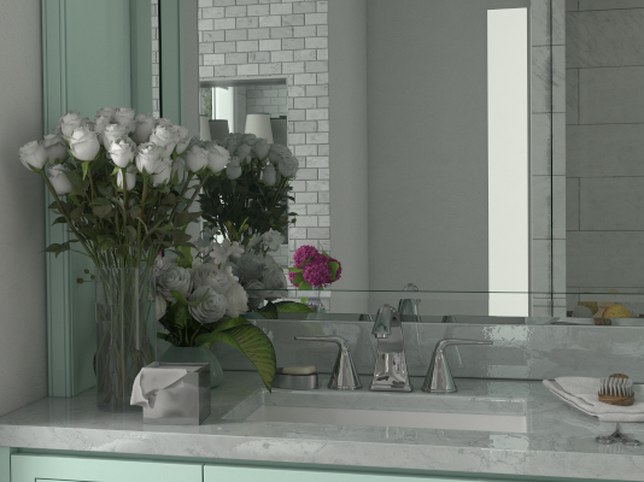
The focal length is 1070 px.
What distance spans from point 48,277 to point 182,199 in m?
0.40

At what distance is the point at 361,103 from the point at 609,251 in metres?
0.69

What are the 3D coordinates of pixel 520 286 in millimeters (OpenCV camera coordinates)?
(475, 108, 2621)

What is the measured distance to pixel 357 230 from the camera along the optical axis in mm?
2686

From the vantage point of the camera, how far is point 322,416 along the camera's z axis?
2.48m

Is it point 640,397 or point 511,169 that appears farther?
point 511,169

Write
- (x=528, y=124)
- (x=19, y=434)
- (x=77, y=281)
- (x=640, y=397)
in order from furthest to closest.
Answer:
(x=528, y=124) > (x=77, y=281) > (x=640, y=397) > (x=19, y=434)

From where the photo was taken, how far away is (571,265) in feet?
8.52

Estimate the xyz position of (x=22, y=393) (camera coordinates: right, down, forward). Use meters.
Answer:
(-0.65, 0.33, 2.27)

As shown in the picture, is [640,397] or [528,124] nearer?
[640,397]

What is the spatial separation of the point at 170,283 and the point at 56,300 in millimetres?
261

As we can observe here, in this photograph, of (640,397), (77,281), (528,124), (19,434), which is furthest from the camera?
(528,124)

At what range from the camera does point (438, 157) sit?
264cm

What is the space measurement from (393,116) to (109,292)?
0.87 meters

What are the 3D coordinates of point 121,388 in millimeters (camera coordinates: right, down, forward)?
(-419, 309, 2211)

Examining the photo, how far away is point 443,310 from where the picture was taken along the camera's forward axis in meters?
2.64

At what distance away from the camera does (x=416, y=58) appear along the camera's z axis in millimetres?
2640

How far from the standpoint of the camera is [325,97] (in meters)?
2.68

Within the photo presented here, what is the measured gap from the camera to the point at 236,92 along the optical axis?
8.94 ft

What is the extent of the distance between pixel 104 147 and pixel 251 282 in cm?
69

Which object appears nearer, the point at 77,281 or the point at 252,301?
the point at 77,281

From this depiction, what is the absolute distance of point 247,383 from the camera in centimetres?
256

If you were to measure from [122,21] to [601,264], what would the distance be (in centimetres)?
133
